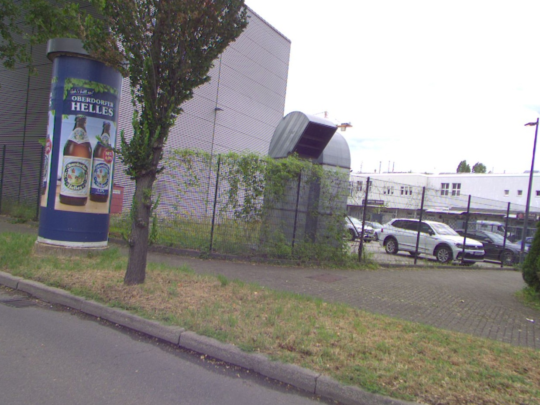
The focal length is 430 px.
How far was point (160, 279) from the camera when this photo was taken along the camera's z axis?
286 inches

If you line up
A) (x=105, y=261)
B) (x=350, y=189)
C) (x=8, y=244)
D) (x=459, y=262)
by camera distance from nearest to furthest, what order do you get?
1. (x=105, y=261)
2. (x=8, y=244)
3. (x=350, y=189)
4. (x=459, y=262)

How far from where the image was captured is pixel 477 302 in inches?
368

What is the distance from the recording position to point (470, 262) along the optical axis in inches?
691

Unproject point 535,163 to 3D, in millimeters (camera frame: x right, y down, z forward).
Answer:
(10908, -1538, 17788)

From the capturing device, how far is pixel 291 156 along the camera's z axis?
11954 millimetres

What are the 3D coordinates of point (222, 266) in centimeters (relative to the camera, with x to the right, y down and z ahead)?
(-115, 151, 1040)

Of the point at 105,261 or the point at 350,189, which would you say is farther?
the point at 350,189

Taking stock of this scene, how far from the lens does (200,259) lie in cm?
1123

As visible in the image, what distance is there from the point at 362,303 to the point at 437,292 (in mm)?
3153

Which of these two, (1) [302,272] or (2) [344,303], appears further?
(1) [302,272]

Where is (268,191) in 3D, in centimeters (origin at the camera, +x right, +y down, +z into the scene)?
(-5, -27, 1159)

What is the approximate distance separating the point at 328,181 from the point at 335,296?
4.31m

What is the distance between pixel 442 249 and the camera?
55.9 feet

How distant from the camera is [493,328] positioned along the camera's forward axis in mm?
6942

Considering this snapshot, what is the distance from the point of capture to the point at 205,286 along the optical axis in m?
7.08

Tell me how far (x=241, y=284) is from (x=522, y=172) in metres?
69.3

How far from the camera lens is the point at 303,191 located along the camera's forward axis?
1215 cm

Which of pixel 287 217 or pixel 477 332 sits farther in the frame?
pixel 287 217

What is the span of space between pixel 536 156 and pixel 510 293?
893 centimetres

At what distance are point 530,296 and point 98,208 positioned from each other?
10.1m

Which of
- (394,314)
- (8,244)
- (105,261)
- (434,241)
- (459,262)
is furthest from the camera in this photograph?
(434,241)

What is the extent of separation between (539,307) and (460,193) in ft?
223
